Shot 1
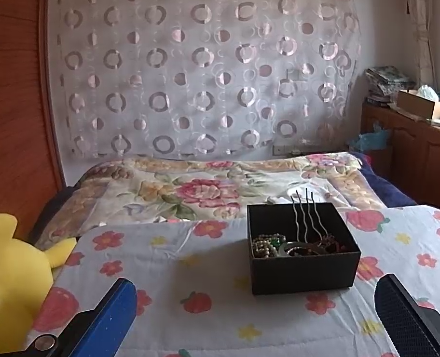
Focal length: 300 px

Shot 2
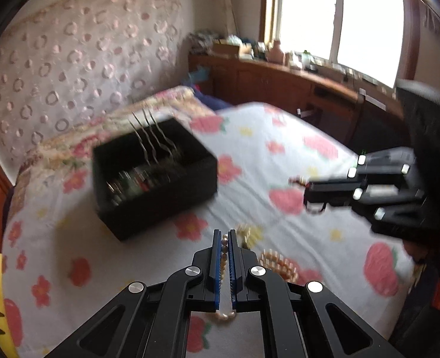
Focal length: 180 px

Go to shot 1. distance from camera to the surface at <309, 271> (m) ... 0.31
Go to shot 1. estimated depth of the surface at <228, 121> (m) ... 2.16
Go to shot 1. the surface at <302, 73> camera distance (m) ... 2.04
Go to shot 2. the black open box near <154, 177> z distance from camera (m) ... 0.21
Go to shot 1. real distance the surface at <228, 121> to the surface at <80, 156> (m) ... 1.18
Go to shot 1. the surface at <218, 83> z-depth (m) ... 2.05
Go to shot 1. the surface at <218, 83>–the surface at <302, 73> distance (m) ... 0.63
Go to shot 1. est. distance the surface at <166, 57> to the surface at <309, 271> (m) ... 1.96
